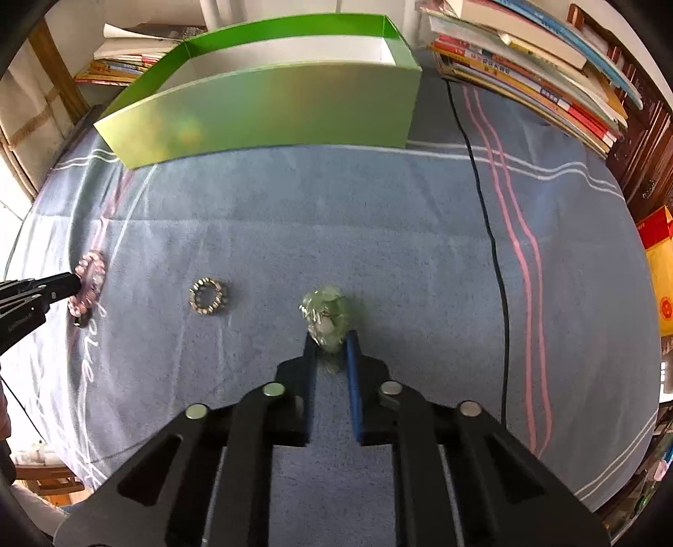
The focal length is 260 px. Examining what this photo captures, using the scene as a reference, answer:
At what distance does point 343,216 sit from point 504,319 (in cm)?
11.9

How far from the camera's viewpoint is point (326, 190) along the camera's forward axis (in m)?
0.167

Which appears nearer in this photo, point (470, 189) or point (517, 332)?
point (517, 332)

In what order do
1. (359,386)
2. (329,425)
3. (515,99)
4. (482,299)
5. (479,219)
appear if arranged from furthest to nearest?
1. (515,99)
2. (479,219)
3. (482,299)
4. (329,425)
5. (359,386)

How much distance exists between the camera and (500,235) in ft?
0.494

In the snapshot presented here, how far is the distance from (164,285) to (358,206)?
0.138 metres

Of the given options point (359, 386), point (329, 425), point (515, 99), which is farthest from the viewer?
point (515, 99)

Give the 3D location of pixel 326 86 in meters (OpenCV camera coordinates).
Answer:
(-0.004, -0.119, 0.134)

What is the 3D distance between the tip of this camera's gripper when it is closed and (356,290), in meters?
0.032

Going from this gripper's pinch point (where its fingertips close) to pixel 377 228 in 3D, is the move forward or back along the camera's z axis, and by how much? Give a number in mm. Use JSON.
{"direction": "forward", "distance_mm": 25}

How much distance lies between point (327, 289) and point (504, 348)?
4.33 inches

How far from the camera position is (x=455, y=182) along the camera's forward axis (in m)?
0.168

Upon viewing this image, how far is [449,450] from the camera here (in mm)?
60

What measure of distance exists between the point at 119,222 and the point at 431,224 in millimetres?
253

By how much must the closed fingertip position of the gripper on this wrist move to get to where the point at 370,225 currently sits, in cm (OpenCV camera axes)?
(2.2, -6.6, 2.6)

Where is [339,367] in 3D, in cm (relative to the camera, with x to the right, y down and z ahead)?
(0.3, 4.7, 12.4)

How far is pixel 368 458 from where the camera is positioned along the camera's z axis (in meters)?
0.106

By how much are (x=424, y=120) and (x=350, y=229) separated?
0.141 m

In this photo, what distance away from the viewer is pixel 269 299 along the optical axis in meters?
0.140

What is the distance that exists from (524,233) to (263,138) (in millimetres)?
210

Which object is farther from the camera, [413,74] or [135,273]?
[135,273]

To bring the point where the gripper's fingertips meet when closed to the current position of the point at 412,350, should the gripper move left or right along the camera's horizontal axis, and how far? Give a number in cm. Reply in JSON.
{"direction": "right", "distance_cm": 4.0}

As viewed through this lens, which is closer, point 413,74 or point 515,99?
point 413,74

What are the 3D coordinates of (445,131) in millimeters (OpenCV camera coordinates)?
(100, -127, 190)

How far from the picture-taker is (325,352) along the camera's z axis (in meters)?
0.119

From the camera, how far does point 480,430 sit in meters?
0.053

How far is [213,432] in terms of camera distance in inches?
2.38
